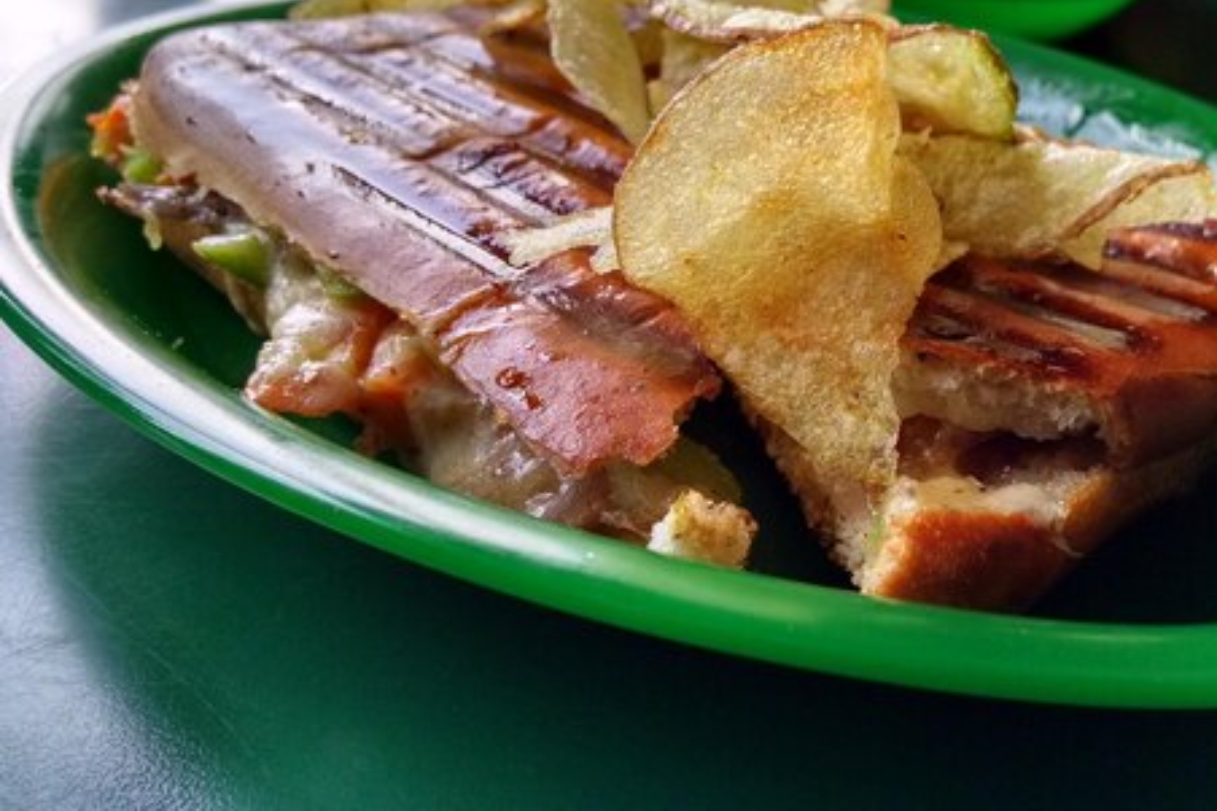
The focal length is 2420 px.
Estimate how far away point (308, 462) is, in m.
0.341
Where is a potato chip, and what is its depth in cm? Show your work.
Location: (787, 233)
Edge pixels: (755, 44), (836, 475)
Apparent size = √((836 − 755)² + (475 − 44)²) = 439 px
Actual size ≈ 6.6 cm
Distance from the camera = focal length × actual size / apparent size = 2420 × 6.6 / 439 = 36.4 cm
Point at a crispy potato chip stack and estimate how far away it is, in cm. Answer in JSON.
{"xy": [790, 157], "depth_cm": 36.7}
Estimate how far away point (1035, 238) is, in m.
0.396
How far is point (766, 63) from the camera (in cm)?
36.6
